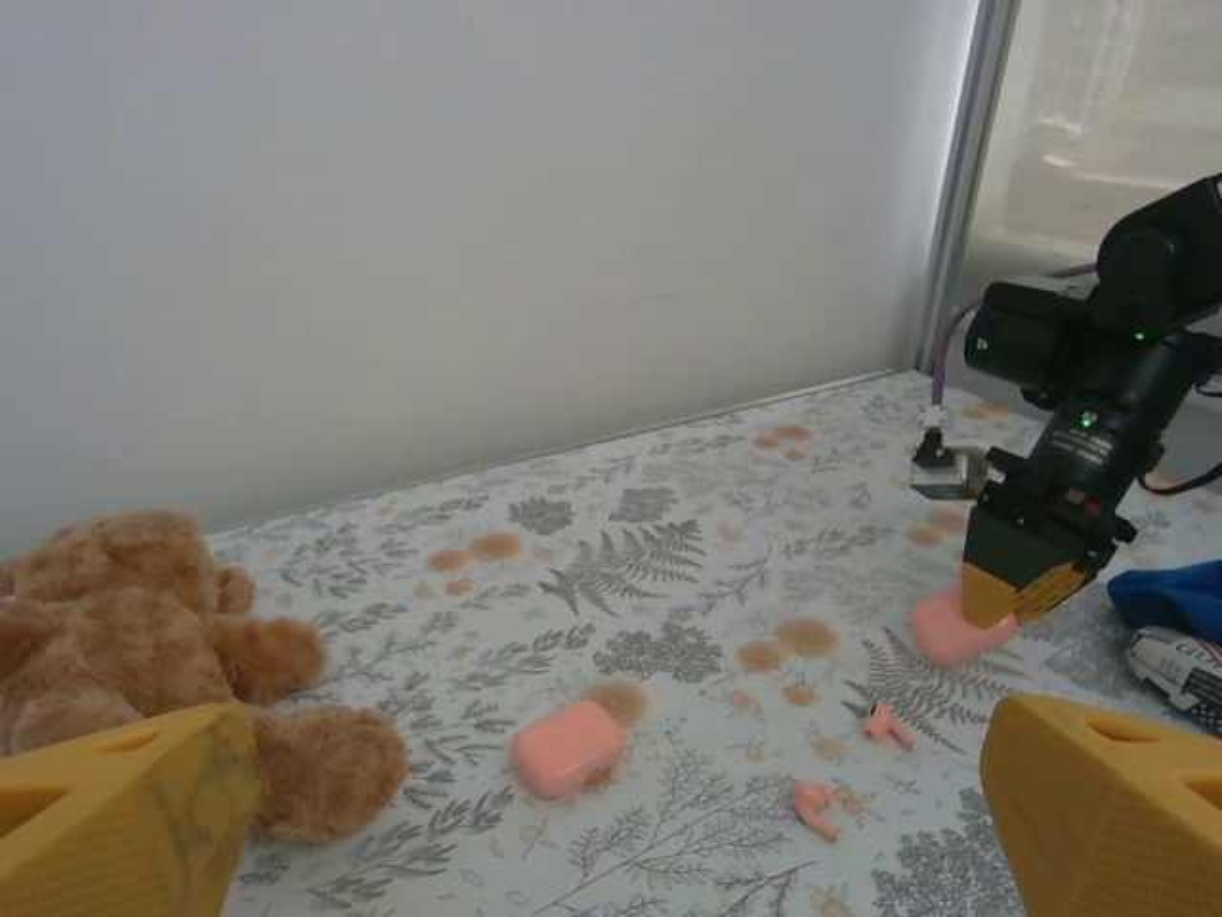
To shrink the gap between the brown teddy bear and the earbud @ <812, 797>, which way in the picture should the brown teddy bear be slid, right or left?
[1] left [2] right
[2]
If you faced the camera, which of your ears, left or right, would be farther from the brown teddy bear?
[1] right [2] left
[2]
